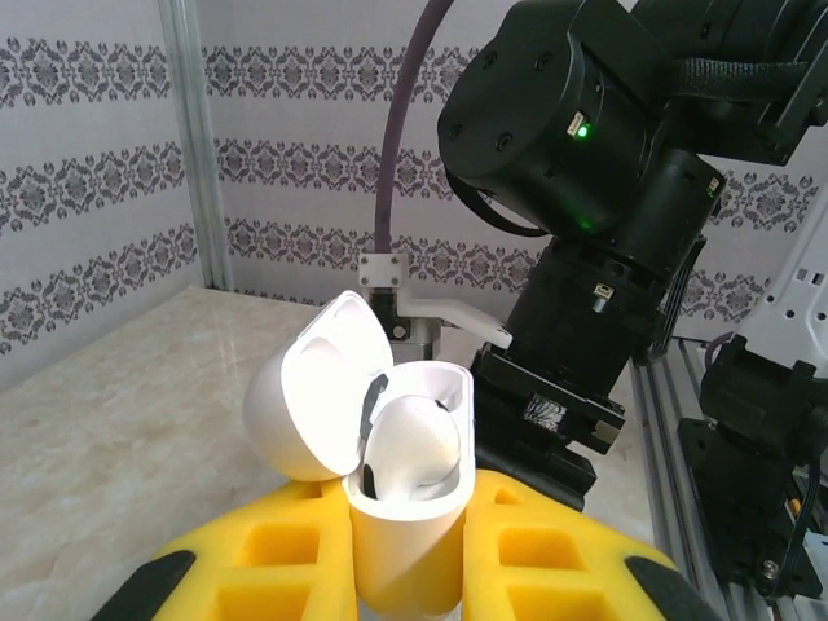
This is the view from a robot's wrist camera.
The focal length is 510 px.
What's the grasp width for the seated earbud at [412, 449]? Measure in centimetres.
1.5 centimetres.
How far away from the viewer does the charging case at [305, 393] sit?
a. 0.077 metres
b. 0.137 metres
a.
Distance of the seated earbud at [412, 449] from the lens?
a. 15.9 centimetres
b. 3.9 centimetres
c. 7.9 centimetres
c.
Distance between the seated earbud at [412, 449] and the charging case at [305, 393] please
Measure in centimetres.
1.8 centimetres.
